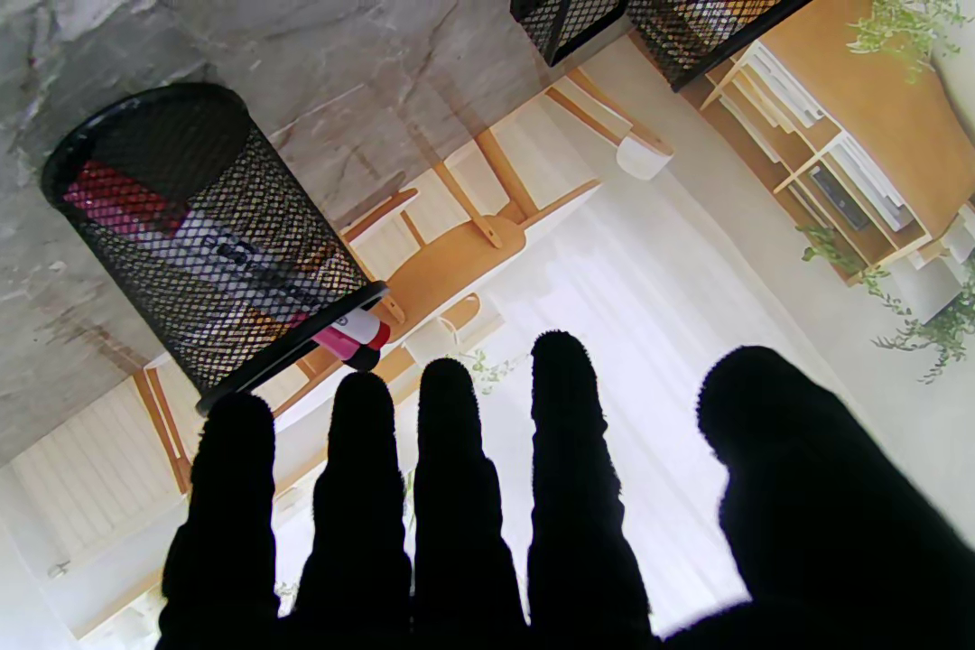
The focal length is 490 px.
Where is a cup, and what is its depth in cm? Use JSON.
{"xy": [208, 234], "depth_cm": 17.9}
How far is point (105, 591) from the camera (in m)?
0.44
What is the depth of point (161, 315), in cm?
17.5
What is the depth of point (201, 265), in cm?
17.6
